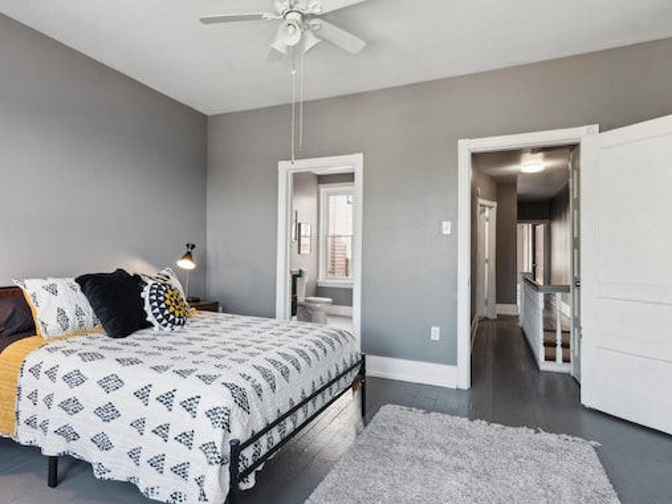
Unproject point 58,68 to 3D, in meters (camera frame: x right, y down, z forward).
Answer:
(-2.22, -1.47, 3.12)

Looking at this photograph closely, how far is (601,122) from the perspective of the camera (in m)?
3.42

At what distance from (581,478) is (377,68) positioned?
3303 millimetres

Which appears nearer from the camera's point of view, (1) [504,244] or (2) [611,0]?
(2) [611,0]

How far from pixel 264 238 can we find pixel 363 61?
2.10 meters

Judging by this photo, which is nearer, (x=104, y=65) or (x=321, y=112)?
(x=104, y=65)

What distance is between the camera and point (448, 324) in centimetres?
383

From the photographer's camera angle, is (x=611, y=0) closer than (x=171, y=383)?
No

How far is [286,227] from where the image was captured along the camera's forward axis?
14.8 ft

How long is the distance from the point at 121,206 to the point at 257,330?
80.1 inches

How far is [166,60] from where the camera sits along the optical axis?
3.46 meters

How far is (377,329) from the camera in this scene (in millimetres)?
4077

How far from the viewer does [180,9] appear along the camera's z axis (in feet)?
9.01

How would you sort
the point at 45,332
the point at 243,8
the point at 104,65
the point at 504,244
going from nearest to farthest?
the point at 45,332
the point at 243,8
the point at 104,65
the point at 504,244

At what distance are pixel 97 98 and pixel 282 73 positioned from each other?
5.45ft

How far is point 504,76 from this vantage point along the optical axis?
3719 mm

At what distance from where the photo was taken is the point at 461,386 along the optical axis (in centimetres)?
370

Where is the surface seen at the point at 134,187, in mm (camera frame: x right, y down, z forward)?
(-1964, -624, 3816)

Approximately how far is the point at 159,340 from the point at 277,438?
0.96 metres

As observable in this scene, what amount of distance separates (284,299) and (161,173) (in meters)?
1.88

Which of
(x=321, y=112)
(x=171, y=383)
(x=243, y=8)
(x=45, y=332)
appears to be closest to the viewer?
(x=171, y=383)

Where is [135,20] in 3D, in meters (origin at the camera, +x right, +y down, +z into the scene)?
(-1.45, -1.67, 2.86)

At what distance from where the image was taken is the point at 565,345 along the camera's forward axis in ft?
14.9
